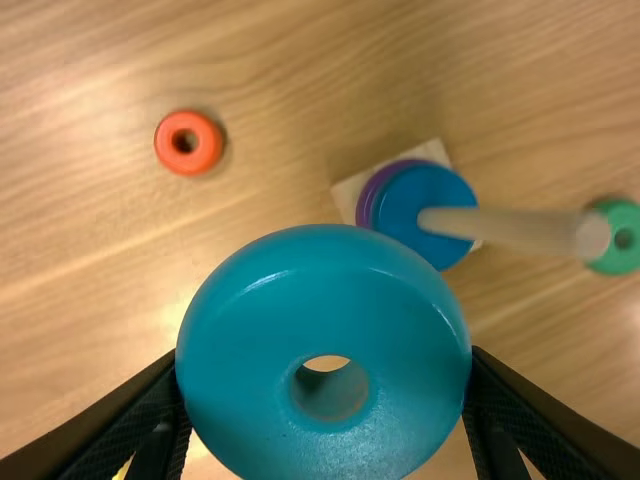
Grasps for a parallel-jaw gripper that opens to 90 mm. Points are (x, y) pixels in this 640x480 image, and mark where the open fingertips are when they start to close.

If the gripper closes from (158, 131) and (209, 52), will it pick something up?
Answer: No

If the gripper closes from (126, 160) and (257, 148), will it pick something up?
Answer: Yes

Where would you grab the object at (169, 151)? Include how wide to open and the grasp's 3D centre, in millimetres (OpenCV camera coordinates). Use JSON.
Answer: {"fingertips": [[169, 186], [214, 104]], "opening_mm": 64, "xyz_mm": [-91, -64, 268]}

